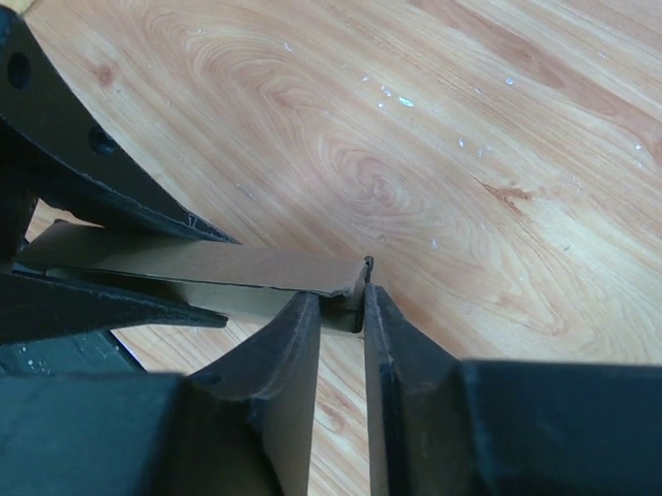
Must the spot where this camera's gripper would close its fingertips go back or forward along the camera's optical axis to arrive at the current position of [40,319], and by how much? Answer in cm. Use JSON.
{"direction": "back", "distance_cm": 3.5}

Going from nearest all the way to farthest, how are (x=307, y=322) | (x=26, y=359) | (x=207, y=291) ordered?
(x=307, y=322)
(x=207, y=291)
(x=26, y=359)

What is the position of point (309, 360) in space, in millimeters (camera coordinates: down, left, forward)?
(27, 5, 109)

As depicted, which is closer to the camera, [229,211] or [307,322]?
[307,322]

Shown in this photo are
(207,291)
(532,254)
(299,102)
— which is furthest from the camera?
(299,102)

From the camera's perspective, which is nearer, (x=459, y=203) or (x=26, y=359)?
(x=459, y=203)

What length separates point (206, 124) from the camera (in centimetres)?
26.7

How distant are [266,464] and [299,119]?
0.22 m

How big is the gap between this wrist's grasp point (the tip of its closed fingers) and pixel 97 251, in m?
0.08

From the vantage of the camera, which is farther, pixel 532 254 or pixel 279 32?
pixel 279 32

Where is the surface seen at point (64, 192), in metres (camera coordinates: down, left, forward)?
(-0.017, 0.081, 0.136)

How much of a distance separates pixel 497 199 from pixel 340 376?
0.12 meters

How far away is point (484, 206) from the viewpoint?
22.2 cm

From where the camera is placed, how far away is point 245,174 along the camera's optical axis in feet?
0.84

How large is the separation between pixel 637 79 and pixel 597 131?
0.03 meters

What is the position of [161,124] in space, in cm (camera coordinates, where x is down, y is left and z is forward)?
(-7.6, 10.4, 27.5)

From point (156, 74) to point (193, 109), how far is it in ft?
0.12

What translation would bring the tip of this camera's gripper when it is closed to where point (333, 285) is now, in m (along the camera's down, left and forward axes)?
(-0.006, -0.004, -0.013)

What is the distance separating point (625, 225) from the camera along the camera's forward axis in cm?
20.5

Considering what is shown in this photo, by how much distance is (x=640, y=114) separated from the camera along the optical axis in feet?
0.68

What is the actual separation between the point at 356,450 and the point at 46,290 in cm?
16.7

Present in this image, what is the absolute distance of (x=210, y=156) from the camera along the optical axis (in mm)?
264

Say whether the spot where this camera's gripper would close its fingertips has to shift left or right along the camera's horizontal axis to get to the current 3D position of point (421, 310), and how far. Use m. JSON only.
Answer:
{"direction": "right", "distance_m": 0.049}

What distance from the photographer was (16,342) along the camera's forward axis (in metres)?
0.11

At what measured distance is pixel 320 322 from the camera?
146 millimetres

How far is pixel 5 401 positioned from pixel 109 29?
0.33m

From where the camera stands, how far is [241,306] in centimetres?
15.1
